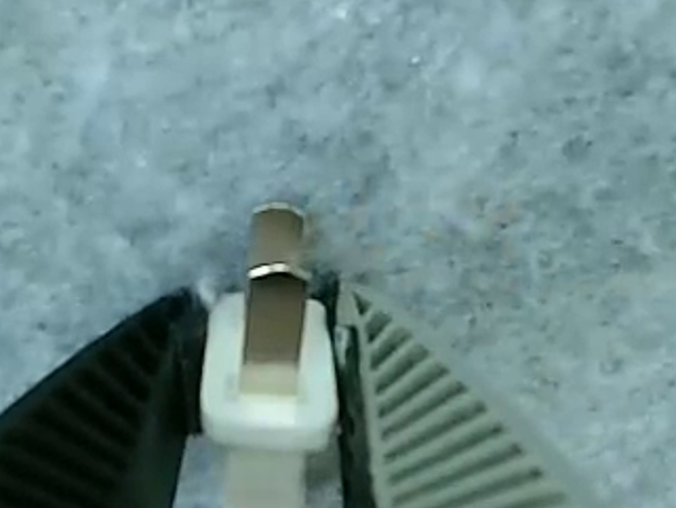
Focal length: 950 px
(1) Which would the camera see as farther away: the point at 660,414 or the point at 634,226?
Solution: The point at 660,414.
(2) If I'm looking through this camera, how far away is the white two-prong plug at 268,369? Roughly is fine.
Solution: About 11cm.
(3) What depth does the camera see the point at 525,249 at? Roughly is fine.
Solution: About 13cm.
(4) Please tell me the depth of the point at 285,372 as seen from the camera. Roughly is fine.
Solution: About 11cm.
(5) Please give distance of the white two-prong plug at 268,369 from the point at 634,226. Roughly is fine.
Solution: About 5cm.
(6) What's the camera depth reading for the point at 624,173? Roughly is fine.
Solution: About 12cm.
